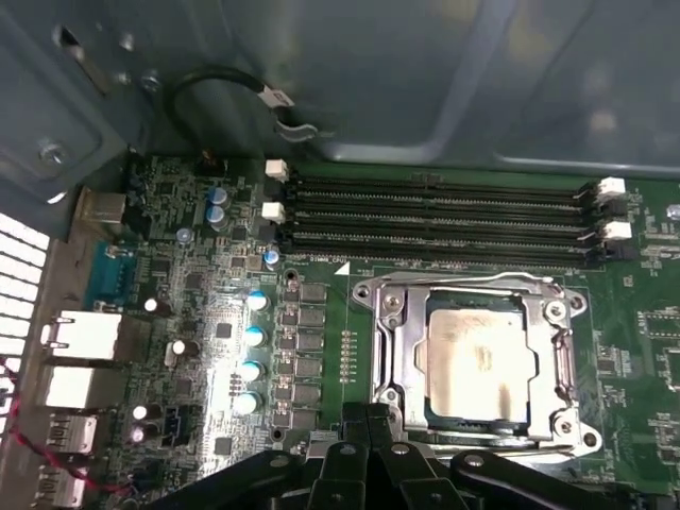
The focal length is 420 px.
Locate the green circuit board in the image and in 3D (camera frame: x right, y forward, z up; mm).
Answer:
(201, 308), at (-59, 183, -21)

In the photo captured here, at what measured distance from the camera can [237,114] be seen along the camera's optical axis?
171 mm

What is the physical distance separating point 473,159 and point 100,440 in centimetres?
19.6

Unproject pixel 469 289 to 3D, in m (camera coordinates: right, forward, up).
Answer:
(0.057, 0.182, -0.013)

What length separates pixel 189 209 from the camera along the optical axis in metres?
0.20

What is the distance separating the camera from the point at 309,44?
140 mm

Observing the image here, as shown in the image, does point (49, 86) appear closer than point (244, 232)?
Yes

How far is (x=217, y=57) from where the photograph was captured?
0.474 ft

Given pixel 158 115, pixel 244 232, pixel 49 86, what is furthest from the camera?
pixel 244 232

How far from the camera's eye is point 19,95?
110 mm

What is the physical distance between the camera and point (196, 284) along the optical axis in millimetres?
185

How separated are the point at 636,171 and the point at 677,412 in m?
0.11

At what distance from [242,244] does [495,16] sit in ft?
0.42

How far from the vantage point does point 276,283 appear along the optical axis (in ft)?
0.61

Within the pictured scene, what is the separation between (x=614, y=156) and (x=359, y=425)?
0.538 feet

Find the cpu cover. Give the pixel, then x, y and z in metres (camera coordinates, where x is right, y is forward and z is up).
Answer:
[559, 360], at (0.091, 0.172, -0.042)

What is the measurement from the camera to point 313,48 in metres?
0.14

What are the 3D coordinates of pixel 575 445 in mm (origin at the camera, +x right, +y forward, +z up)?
(95, 166, -74)

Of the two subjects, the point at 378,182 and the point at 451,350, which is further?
the point at 378,182
